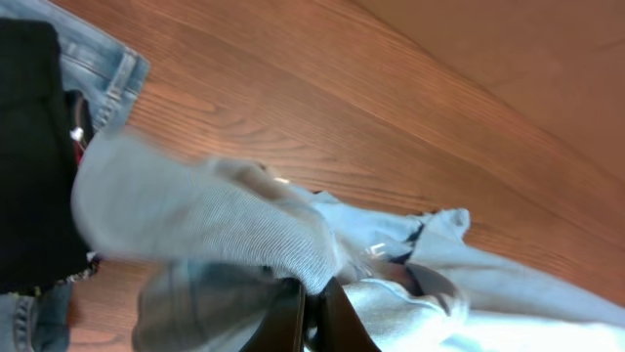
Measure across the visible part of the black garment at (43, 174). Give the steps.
Physical size ≈ 20.6 cm
Edge pixels: (43, 23), (43, 285)
Size in pixels = 285 - 23 = 262 px
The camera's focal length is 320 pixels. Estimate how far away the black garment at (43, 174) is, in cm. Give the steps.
Distance from the camera = focal length × physical size / size in pixels = 320 × 20.6 / 262 = 25.2 cm
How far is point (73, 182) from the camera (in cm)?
25.1
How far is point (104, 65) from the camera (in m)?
0.296
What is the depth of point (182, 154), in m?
0.383
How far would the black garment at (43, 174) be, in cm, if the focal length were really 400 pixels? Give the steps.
Distance from the camera = focal length × physical size / size in pixels = 400 × 20.6 / 262 = 31.5 cm
